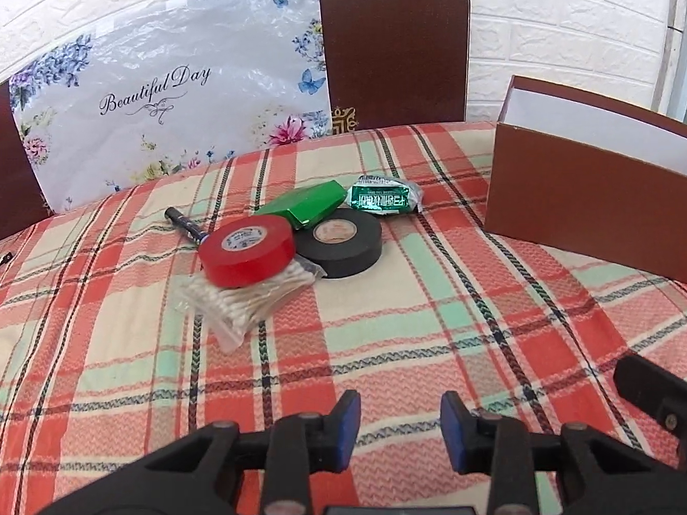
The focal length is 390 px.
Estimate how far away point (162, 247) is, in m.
0.32
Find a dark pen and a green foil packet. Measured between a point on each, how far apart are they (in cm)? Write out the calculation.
Dark pen: at (185, 222), depth ≈ 32.5 cm
Green foil packet: at (385, 195), depth ≈ 32.9 cm
Offset in the image plane ≈ 19.3 cm
Depth offset = 32.9 - 32.5 = 0.4 cm
Total distance = √(offset in the image plane² + depth offset²) = √(19.3² + 0.4²) = 19.3 cm
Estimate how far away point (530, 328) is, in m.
0.25
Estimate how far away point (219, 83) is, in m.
0.40
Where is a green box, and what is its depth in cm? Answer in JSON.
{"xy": [300, 206], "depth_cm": 29.5}
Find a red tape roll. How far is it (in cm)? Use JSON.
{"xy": [247, 253], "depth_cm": 24.6}
